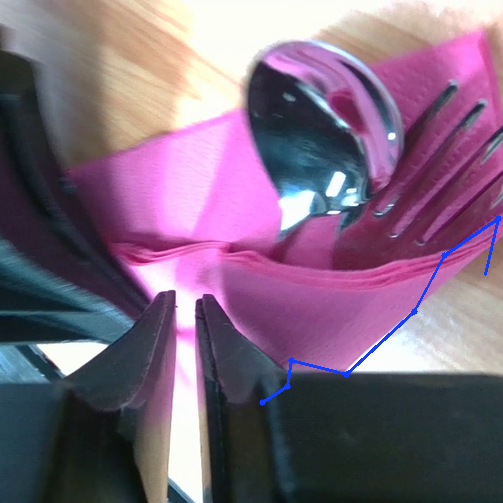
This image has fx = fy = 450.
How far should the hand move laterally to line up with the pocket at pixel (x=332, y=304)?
right: 1.5 inches
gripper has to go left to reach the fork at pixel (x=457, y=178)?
no
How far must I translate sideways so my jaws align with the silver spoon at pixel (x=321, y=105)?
right: 1.1 inches
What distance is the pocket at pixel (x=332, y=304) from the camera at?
4.4 inches
